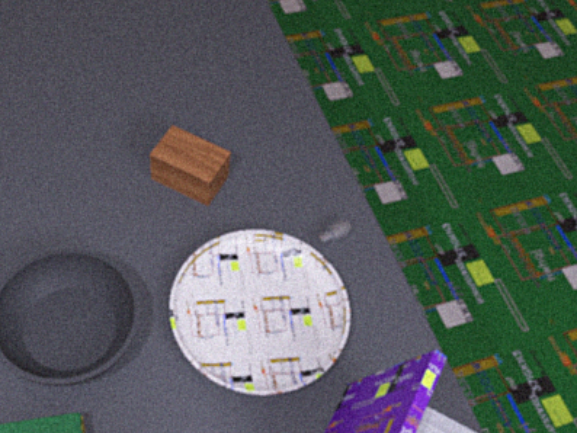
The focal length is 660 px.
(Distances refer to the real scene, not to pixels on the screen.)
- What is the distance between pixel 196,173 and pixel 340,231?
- about 15.8 cm
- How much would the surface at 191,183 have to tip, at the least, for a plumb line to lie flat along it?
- about 0 degrees
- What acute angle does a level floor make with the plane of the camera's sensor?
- about 34 degrees
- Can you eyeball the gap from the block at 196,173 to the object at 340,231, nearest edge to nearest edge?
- about 11.7 cm
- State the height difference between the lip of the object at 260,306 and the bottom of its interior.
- about 1.4 cm
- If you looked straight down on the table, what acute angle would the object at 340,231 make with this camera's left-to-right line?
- about 34 degrees
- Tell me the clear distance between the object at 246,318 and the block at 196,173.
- about 4.8 cm
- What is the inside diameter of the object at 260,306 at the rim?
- about 16.5 cm
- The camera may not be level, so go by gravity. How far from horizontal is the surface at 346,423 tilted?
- about 74 degrees
